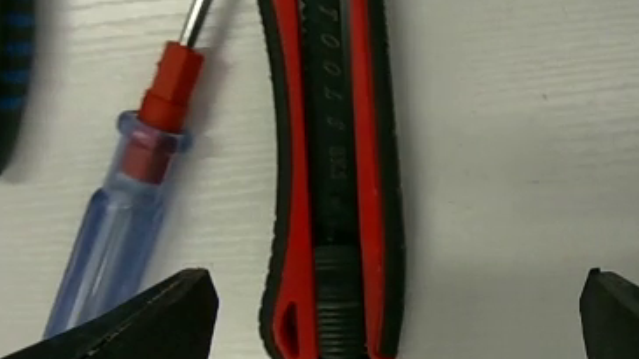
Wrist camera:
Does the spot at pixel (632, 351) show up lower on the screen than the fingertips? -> yes
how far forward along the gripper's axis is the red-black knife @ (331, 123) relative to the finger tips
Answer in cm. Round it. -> 5 cm
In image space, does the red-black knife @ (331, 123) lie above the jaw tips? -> yes
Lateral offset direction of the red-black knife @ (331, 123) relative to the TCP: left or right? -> left
